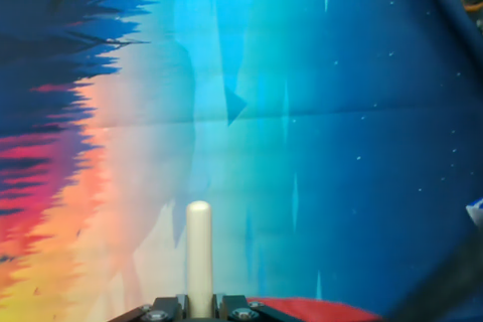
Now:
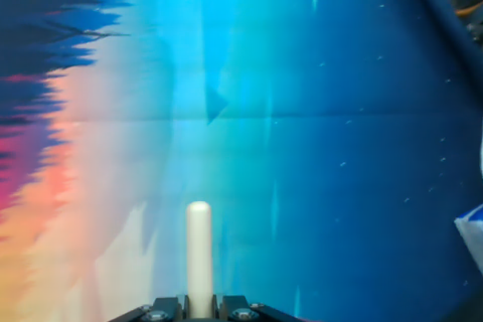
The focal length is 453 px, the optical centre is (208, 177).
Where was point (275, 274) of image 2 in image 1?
[295, 263]
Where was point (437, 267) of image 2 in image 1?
[447, 252]
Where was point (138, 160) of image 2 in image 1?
[165, 161]
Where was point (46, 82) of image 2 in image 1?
[74, 90]
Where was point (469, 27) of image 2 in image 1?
[478, 23]
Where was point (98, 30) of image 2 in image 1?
[119, 39]
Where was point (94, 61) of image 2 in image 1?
[117, 69]
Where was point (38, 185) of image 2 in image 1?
[76, 187]
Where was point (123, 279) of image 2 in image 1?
[155, 271]
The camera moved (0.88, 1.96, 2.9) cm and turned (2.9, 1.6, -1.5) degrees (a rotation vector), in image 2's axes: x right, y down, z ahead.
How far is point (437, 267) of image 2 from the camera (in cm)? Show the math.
In image 1: (447, 252)
Lens distortion: small
Corrected for the turn = (447, 252) rotated by (-2.9, -1.6, 1.5) degrees = (431, 281)
Shift in y = 281 - 267 = 14 px
Pixels from centre = 281 - 177 = 104 px
Depth = (focal length × move down - pixels from centre × move ahead) / shift = (453 × 1.96 - 104 × 2.9) / 14 = (887.88 - 301.6) / 14 = 586.28 / 14 = 41.9 cm
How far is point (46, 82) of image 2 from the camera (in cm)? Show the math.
In image 1: (74, 90)
Lens distortion: small
Corrected for the turn = (74, 90) rotated by (-2.9, -1.6, 1.5) degrees = (63, 109)
Shift in y = 109 - 82 = 27 px
Pixels from centre = 109 - 177 = -68 px
Depth = (focal length × move down - pixels from centre × move ahead) / shift = (453 × 1.96 - (-68) × 2.9) / 27 = (887.88 - (-197.2)) / 27 = 1085.08 / 27 = 40.2 cm
